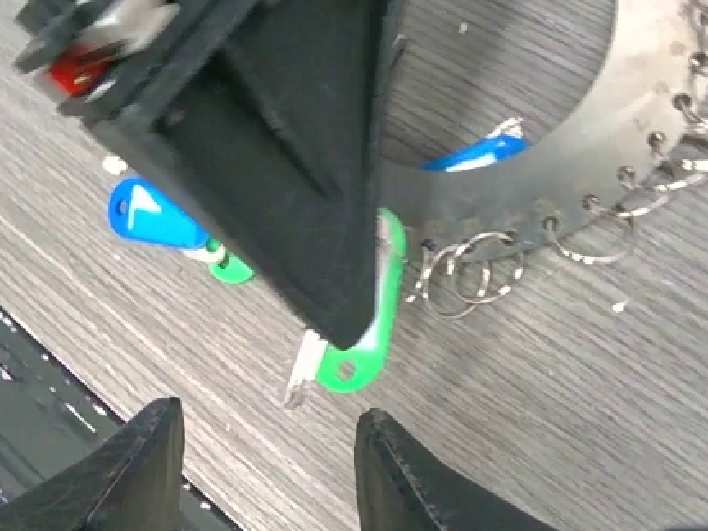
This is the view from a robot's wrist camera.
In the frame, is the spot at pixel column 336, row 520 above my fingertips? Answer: no
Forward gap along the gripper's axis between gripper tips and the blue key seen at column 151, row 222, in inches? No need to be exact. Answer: around 4in
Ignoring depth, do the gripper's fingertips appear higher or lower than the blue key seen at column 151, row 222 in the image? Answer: lower
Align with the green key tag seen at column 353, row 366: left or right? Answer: right
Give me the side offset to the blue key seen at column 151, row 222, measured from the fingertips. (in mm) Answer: 41mm to the left
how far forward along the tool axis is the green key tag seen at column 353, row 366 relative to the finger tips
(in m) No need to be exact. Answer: around 0.03m
